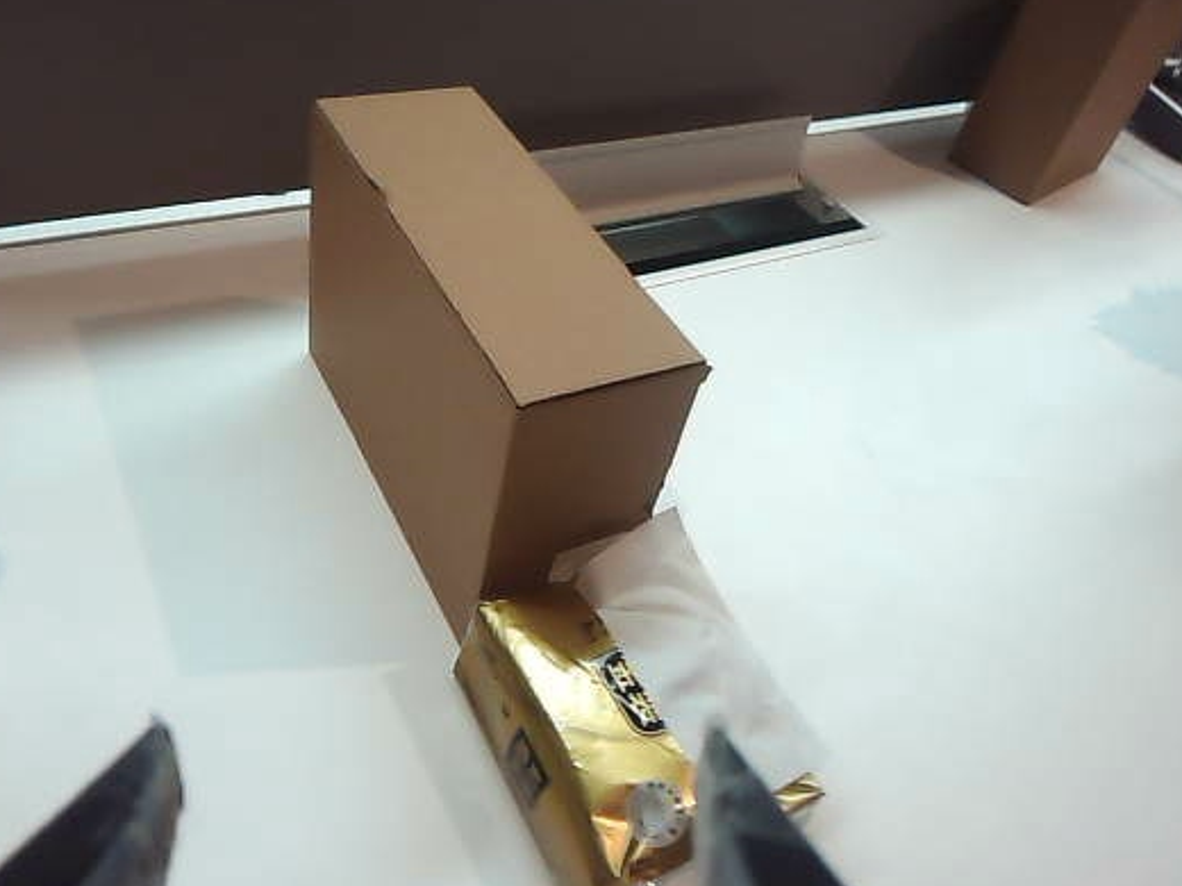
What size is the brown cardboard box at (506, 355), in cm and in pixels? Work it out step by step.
Actual span ≈ 25.2 cm
Edges: (373, 97), (599, 535)
Apparent span = √((599 − 373)² + (535 − 97)²) = 493 px
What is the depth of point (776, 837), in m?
0.082
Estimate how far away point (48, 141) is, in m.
0.618
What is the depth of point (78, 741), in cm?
43.5
